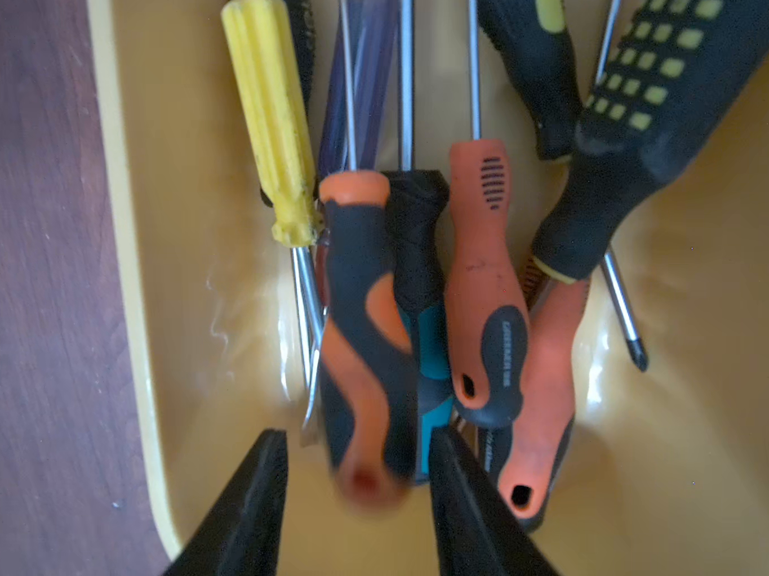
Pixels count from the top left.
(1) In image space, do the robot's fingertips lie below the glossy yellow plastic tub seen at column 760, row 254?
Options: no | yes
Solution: yes
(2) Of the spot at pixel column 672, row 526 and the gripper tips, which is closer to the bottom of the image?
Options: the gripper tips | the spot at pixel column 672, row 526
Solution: the spot at pixel column 672, row 526
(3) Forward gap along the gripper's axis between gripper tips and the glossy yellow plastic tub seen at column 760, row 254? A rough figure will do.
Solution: 1 in.
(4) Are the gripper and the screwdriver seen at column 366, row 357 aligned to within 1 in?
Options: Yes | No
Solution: Yes
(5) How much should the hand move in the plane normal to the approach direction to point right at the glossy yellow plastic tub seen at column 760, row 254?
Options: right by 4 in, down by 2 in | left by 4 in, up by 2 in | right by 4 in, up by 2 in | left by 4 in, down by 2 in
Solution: right by 4 in, up by 2 in
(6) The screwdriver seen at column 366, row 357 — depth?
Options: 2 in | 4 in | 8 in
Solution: 4 in
